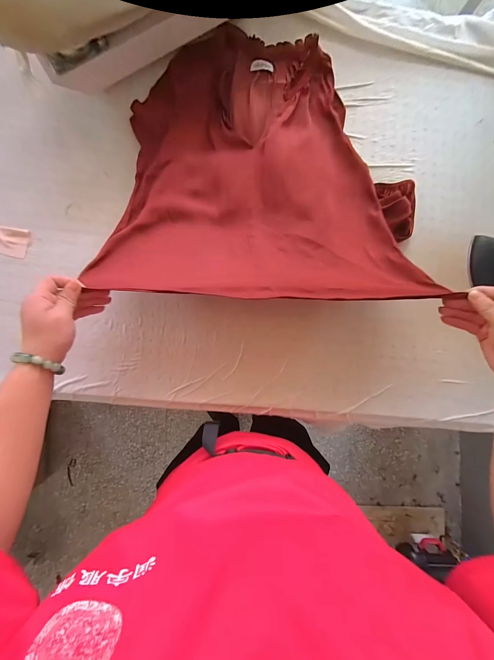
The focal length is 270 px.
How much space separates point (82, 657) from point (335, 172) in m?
0.688

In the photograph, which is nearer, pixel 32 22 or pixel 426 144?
pixel 32 22

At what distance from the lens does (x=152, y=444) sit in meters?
1.407

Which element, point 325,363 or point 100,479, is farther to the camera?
point 100,479

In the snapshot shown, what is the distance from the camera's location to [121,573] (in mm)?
210

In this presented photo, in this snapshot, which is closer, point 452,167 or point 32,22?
point 32,22

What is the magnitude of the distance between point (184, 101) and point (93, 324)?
484 millimetres

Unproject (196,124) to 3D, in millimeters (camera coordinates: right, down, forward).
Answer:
(-103, -417, 558)

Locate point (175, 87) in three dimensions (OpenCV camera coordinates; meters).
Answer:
(-0.146, -0.497, 0.563)

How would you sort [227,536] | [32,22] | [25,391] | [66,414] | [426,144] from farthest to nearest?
[66,414] > [426,144] > [32,22] > [25,391] > [227,536]

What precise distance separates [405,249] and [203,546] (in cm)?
61.1

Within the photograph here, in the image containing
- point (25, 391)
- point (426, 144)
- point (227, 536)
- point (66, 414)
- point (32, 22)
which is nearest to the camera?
point (227, 536)

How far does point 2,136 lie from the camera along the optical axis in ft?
1.834

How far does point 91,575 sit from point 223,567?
99 millimetres

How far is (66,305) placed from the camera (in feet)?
1.307

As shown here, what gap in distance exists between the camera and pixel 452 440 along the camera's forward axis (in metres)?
1.511

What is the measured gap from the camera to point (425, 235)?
573 millimetres

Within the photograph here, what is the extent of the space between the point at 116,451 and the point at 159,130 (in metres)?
1.419

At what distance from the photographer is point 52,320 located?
1.247 feet

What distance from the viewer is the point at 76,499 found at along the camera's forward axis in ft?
4.558

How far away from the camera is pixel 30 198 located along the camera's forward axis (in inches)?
21.73

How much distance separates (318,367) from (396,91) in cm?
62.2

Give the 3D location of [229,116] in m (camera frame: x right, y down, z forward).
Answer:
(-0.036, -0.437, 0.563)
